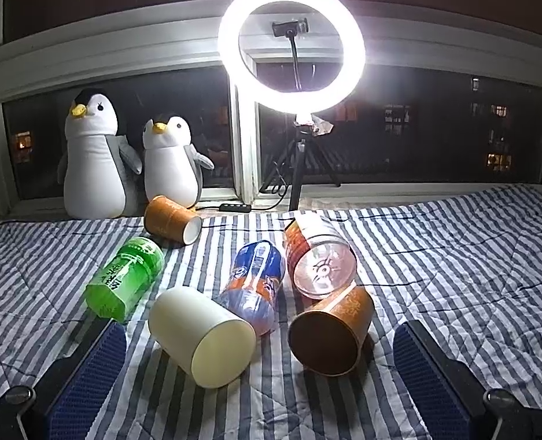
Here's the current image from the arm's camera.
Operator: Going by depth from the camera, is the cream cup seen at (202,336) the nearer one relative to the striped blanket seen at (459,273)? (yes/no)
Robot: Yes.
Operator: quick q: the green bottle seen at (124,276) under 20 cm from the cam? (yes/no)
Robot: No.
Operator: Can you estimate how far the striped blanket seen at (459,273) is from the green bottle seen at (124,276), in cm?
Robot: 45.6 cm.
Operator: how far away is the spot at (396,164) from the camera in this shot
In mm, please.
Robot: 835 mm.
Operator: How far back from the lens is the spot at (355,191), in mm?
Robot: 819 mm.
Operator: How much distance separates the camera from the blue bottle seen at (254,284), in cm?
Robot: 37.2 cm.
